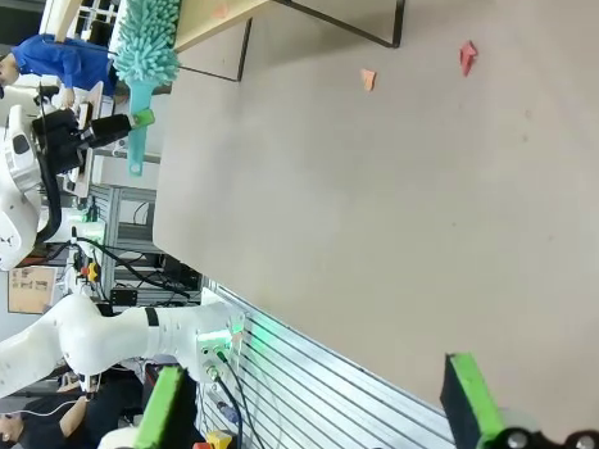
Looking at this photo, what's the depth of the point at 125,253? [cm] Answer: 252.6
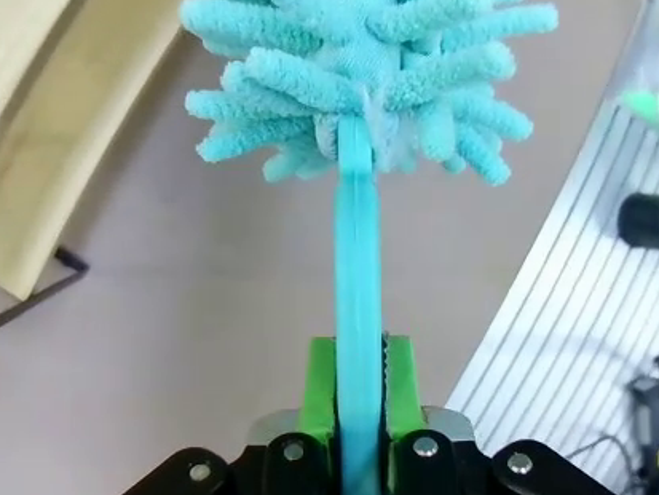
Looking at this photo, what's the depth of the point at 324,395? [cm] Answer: 12.2
